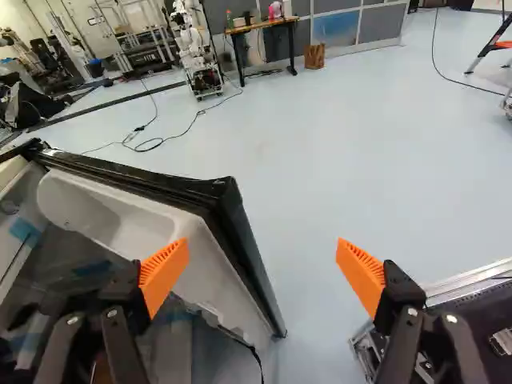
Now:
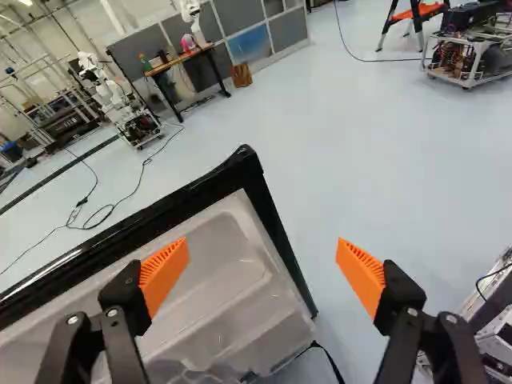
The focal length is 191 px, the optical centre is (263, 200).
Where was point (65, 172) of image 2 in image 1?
[133, 100]
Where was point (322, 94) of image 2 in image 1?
[387, 99]
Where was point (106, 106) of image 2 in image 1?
[183, 51]
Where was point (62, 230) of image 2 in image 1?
[118, 145]
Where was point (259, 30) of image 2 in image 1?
[350, 16]
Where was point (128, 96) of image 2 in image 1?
[204, 47]
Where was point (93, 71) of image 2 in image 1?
[182, 15]
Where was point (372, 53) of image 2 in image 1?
[459, 73]
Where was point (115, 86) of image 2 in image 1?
[196, 35]
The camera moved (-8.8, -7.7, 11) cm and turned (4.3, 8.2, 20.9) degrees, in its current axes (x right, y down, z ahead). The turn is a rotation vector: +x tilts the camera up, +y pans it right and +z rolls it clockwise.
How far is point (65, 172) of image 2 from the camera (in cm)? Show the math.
Match in image 1: (133, 100)
Lens distortion: too large to triangulate
Estimated depth ≈ 306.7 cm
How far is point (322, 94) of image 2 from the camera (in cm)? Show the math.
Match in image 1: (387, 99)
Lens distortion: small
Corrected for the turn = (387, 99) rotated by (-4.3, -8.2, -20.9) degrees = (312, 93)
Disparity in x = 312 - 322 = -10 px
Pixels from centre = 312 - 263 = 49 px
Depth = (focal length · move right - pixels from centre · move ahead) / disparity = (191 · (-8.8) - 49 · 11) / (-10) = (-1680.8 - 539) / (-10) = -2219.8 / (-10) = 222.0 cm
